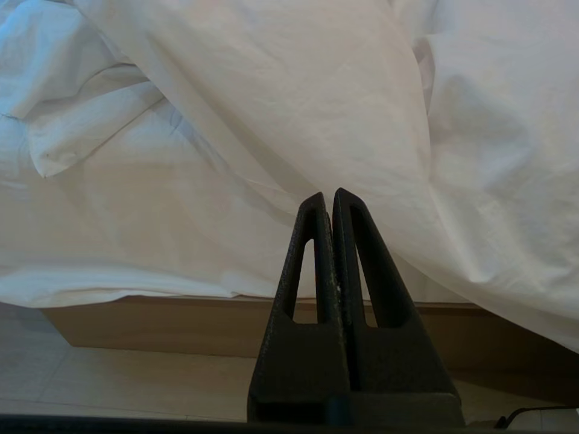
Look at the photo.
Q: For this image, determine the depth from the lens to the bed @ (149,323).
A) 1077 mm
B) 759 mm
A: B)
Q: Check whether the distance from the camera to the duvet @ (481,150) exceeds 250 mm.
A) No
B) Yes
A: B)
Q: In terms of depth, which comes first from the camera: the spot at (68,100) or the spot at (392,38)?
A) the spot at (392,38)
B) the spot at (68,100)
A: A)
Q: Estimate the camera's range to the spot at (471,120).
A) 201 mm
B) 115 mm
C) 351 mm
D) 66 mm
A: C)
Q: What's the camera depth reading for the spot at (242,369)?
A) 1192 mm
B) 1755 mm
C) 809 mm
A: C)
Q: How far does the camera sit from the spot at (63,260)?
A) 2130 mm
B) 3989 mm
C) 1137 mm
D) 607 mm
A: D)
